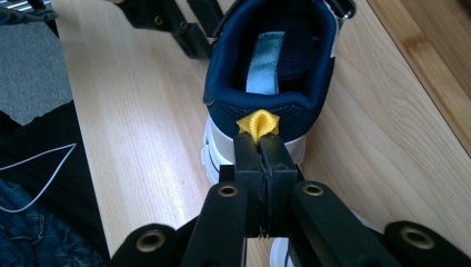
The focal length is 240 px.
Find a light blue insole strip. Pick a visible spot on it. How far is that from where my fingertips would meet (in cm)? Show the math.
Where the fingertips would meet: at (254, 152), depth: about 11.2 cm
Light blue insole strip: at (264, 61), depth: about 13.3 cm
Forward = object depth - fingertip depth = 13.3 - 11.2 = 2.1 cm
Right of the fingertips: about 0.8 cm
Down from the fingertips: about -4.8 cm
Straight-line distance = sqrt(forward^2 + right^2 + down^2) = sqrt(2.1^2 + 0.8^2 + (-4.8)^2) = 5.3 cm
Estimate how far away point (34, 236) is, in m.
0.233
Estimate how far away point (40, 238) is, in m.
0.235
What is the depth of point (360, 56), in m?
0.228
